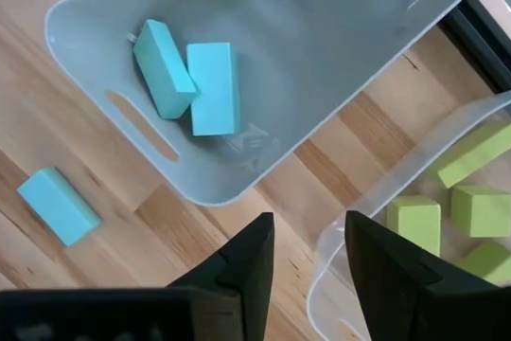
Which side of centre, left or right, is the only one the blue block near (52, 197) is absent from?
Right

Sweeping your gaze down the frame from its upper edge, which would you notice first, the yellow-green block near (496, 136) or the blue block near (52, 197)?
The yellow-green block

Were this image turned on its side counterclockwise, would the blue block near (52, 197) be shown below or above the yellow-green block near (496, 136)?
Below

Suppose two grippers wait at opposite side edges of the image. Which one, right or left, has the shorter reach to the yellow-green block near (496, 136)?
Right

